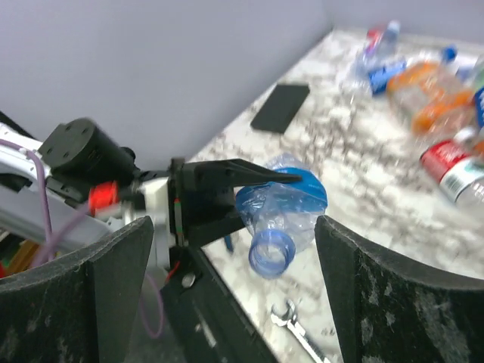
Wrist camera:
what sideways move puts the gripper in line with the bottle near [280, 213]?
1. 3.7 centimetres to the left
2. 3.7 centimetres to the right

2

how far is the hand from the label near [449, 164] at the finger tips
1. 44.8 centimetres
2. 26.2 centimetres

1

